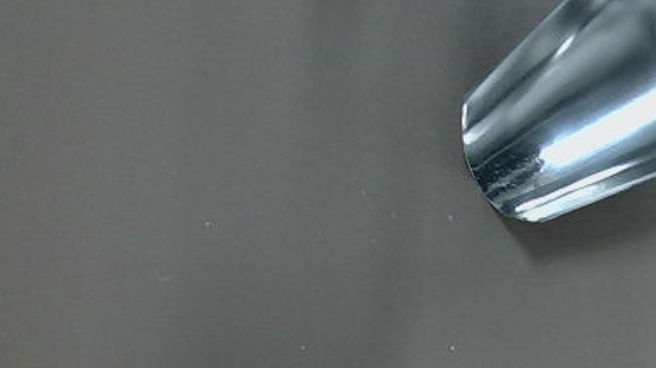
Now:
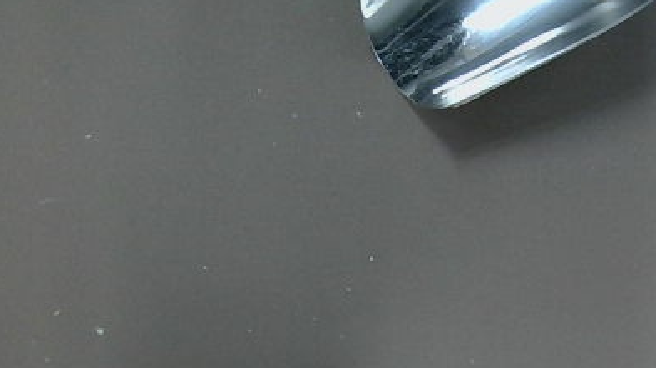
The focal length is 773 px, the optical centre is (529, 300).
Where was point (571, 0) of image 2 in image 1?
[643, 138]
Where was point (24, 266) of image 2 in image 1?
[140, 336]
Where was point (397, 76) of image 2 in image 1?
[487, 189]
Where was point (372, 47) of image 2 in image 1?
[468, 164]
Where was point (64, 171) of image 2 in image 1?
[184, 253]
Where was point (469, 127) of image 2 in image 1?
[548, 237]
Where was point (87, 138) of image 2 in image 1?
[207, 225]
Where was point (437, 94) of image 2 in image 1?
[523, 208]
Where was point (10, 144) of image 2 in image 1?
[138, 226]
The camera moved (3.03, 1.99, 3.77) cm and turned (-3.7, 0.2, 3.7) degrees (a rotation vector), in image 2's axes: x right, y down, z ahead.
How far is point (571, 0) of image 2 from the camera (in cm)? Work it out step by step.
Same point in image 1: (643, 138)
Lens distortion: small
Without the rotation = (643, 138) rotated by (3.7, -0.2, -3.7) degrees = (630, 78)
Parallax in y = 78 - 0 = 78 px
Pixels from centre = 78 - 300 = -222 px
Depth = (focal length * move down - pixels from centre * move ahead) / parallax = (773 * 1.99 - (-222) * 3.77) / 78 = (1538.27 - (-836.94)) / 78 = 2375.21 / 78 = 30.5 cm
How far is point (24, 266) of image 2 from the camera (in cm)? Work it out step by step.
Same point in image 1: (140, 336)
Lens distortion: small
Without the rotation = (140, 336) rotated by (3.7, -0.2, -3.7) degrees = (139, 311)
Parallax in x = 139 - 24 = 115 px
Pixels from centre = 139 - 529 = -390 px
Depth = (focal length * move right - pixels from centre * move ahead) / parallax = (773 * 3.03 - (-390) * 3.77) / 115 = (2342.19 - (-1470.3)) / 115 = 3812.49 / 115 = 33.2 cm
